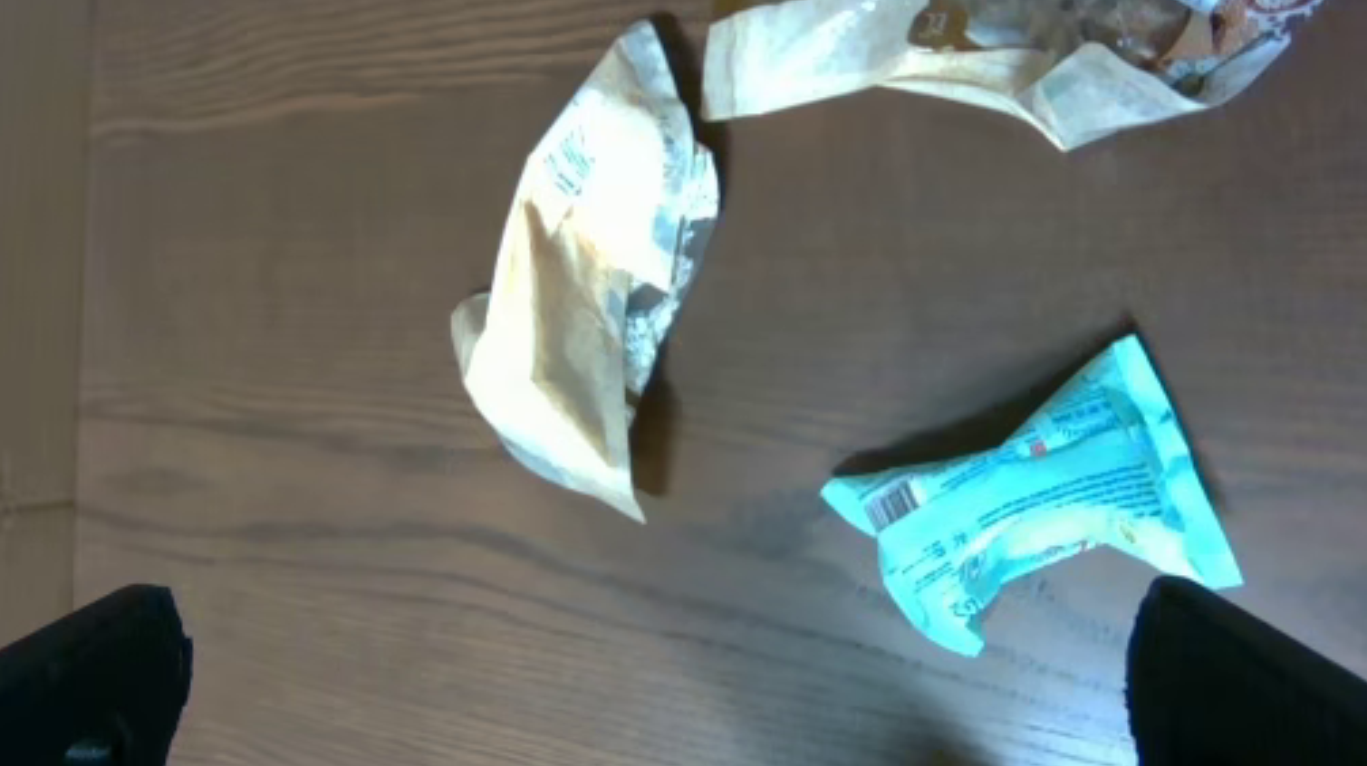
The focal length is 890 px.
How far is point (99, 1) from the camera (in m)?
0.619
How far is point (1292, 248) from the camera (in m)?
0.304
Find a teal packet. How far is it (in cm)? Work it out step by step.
Position in the image: (1088, 484)
Endpoints: (894, 599), (1190, 456)
Span in the image = sqrt((1190 - 894)^2 + (599 - 456)^2) = 329 px
Physical span ≈ 11.2 cm
Depth = focal length * physical span / span in the image = 890 * 11.2 / 329 = 30.3 cm
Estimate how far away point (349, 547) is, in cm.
49.5
